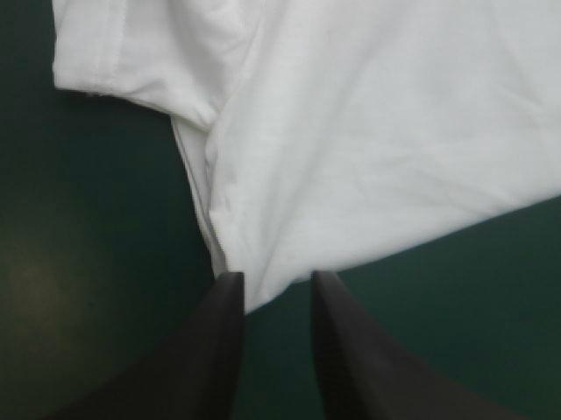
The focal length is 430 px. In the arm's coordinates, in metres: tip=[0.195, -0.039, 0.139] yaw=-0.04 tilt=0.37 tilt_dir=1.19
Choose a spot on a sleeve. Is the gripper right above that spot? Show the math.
Sleeve: at (170, 56)
Going straight down, the gripper lands at: (264, 267)
Error right in the picture ≈ -0.033 m
Error up in the picture ≈ 0.083 m
Picture right, in the arm's axes = (cos(yaw), sin(yaw)) = (cos(-0.04), sin(-0.04)) = (0.999, -0.040)
Picture up, in the arm's axes = (-sin(yaw), cos(yaw)) = (0.040, 0.999)
Move = error right * picture right + error up * picture up = -0.033 * (0.999, -0.040) + 0.083 * (0.040, 0.999) = (-0.030, 0.084) m
Target = tip + move = (0.195, -0.039) + (-0.030, 0.084) = (0.165, 0.045) m
Distance to move = sqrt((-0.030)^2 + 0.084^2) = 0.089 m
Lined up (within 0.02 m)? 0.089 >= 0.02, so no
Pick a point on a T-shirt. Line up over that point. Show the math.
T-shirt: at (349, 131)
Going straight down, the gripper lands at: (264, 267)
Error right in the picture ≈ 0.040 m
Error up in the picture ≈ 0.055 m
Picture right, in the arm's axes = (cos(yaw), sin(yaw)) = (cos(-0.04), sin(-0.04)) = (0.999, -0.040)
Picture up, in the arm's axes = (-sin(yaw), cos(yaw)) = (0.040, 0.999)
Move = error right * picture right + error up * picture up = 0.040 * (0.999, -0.040) + 0.055 * (0.040, 0.999) = (0.042, 0.053) m
Target = tip + move = (0.195, -0.039) + (0.042, 0.053) = (0.237, 0.014) m
Distance to move = sqrt(0.042^2 + 0.053^2) = 0.068 m
Already lined up (within 0.02 m)? 0.068 >= 0.02, so no
